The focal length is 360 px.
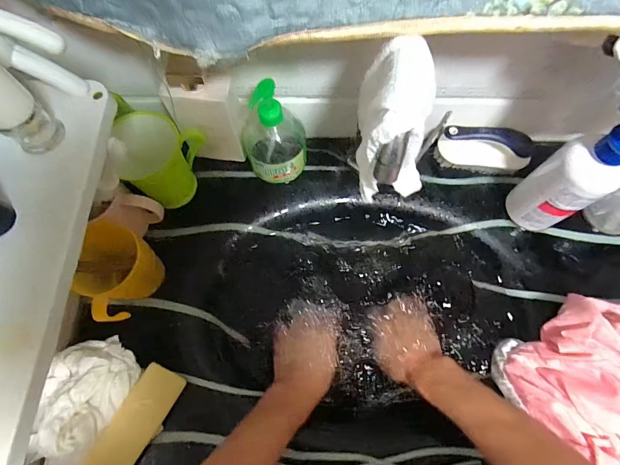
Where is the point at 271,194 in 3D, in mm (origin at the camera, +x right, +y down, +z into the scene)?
(-58, -57, 539)

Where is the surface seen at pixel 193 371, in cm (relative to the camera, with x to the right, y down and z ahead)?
(-15.7, 18.8, 48.1)

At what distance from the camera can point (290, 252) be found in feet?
1.758

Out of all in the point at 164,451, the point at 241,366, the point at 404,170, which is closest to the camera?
the point at 404,170

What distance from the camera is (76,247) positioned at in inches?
11.19

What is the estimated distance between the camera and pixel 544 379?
42.8 cm

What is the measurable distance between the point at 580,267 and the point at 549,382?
9.32 inches

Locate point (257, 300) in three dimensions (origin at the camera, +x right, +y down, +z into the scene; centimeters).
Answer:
(-7.7, 10.0, 52.5)

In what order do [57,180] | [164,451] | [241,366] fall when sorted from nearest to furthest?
[57,180]
[164,451]
[241,366]

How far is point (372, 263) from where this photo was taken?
531 mm

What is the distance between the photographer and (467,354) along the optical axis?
1.597 ft

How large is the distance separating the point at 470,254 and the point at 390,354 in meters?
0.191

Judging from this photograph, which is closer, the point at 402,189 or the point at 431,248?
the point at 402,189

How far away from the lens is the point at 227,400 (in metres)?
0.461

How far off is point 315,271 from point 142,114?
1.041 feet

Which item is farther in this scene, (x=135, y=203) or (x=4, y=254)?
(x=135, y=203)

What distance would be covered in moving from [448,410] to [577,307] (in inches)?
8.12

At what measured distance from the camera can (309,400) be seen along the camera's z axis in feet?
1.413

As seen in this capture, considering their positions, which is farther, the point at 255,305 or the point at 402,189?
the point at 255,305

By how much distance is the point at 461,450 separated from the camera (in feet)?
1.406

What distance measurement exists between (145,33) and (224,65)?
0.418 feet

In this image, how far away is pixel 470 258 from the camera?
0.527m

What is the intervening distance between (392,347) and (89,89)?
0.448 metres
